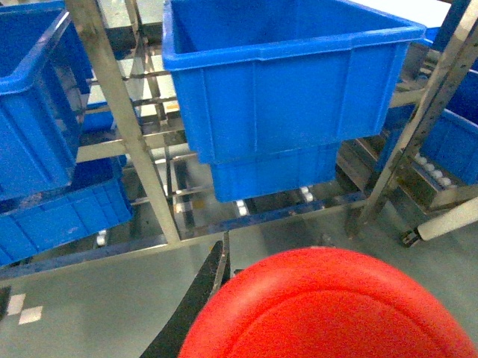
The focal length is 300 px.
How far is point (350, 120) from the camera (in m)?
0.470
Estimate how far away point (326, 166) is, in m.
0.984
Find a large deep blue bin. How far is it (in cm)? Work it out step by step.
Pixel: (296, 168)
Endpoints: (214, 184), (335, 162)
Size in the image = sqrt((335 - 214)**2 + (184 - 162)**2) = 123 px
True size ~ 40.1 cm
Depth = focal length * true size / size in the image = 300 * 40.1 / 123 = 97.8 cm
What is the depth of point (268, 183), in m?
0.970
